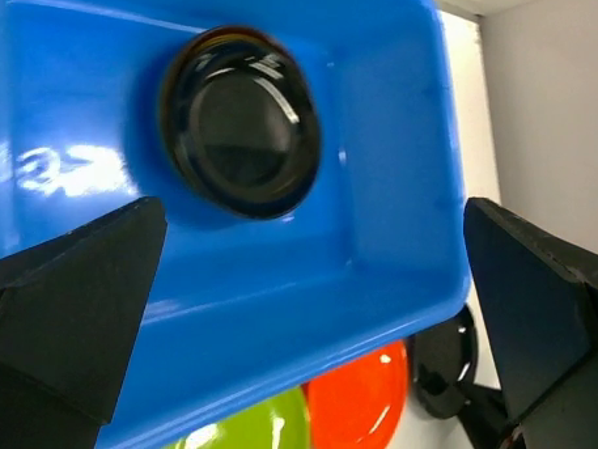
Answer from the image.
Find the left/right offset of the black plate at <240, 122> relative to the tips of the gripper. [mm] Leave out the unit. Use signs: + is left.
75
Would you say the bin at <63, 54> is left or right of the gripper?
left
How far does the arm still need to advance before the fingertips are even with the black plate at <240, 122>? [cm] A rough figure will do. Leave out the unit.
20
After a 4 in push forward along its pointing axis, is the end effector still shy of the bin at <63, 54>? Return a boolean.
true
